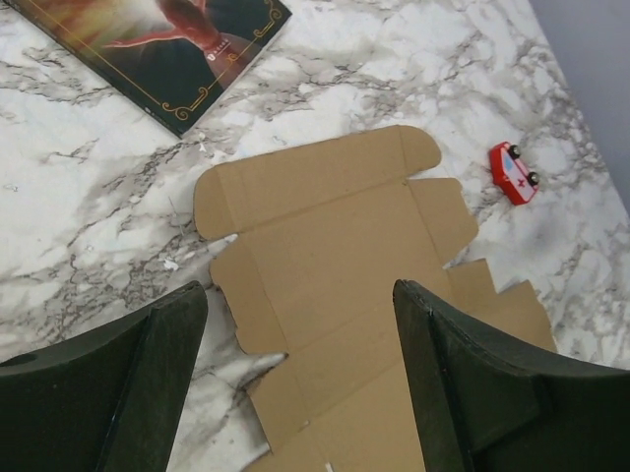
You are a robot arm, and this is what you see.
Ignoring sideways offset, the plain brown cardboard box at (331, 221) is ahead of the fingertips along the gripper's axis by 13.0 centimeters.
The gap between the jaw tips and the book is about 21.0 centimeters.
Lining my fingers up with the plain brown cardboard box takes a sideways move of 1.8 centimeters to the right.
